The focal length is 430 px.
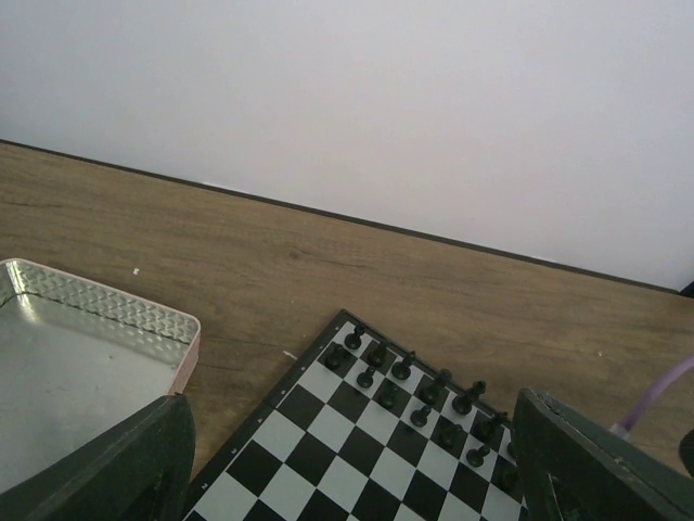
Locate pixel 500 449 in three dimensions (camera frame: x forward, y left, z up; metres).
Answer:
(0.400, -0.141, -0.176)

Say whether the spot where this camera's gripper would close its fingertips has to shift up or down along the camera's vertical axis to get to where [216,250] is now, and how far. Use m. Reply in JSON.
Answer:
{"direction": "up", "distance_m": 0.051}

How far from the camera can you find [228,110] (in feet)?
1.724

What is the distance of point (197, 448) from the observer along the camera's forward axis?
336 mm

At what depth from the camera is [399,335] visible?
486 mm

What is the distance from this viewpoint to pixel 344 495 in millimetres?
328

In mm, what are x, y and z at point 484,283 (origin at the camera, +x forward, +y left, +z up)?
(605, -189, -28)

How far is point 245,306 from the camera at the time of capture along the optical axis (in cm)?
44.9

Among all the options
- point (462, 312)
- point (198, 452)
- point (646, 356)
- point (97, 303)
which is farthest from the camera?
point (646, 356)

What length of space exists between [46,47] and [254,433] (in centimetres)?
47.4

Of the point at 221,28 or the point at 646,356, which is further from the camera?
the point at 646,356

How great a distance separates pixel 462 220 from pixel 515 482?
39.3 centimetres

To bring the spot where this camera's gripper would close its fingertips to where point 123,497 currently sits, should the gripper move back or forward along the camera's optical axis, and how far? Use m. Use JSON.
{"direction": "back", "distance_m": 0.027}

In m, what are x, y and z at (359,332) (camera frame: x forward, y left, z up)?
(0.419, -0.008, -0.067)

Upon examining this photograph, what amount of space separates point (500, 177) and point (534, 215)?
102 mm

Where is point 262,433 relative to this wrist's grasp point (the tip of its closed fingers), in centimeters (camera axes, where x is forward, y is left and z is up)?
(24.9, 7.3, -10.3)

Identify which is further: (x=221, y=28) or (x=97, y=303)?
(x=221, y=28)

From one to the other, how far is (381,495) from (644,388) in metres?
0.421

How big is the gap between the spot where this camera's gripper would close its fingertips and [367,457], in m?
0.291

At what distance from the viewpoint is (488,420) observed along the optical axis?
1.358ft

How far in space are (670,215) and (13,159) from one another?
93.9cm

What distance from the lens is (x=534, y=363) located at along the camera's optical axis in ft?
1.710

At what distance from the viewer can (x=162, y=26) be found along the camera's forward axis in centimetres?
45.7

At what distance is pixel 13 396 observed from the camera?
320mm

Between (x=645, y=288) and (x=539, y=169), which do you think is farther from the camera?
(x=645, y=288)

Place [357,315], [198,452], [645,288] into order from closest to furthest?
[198,452] < [357,315] < [645,288]

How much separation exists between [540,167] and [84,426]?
0.614 meters
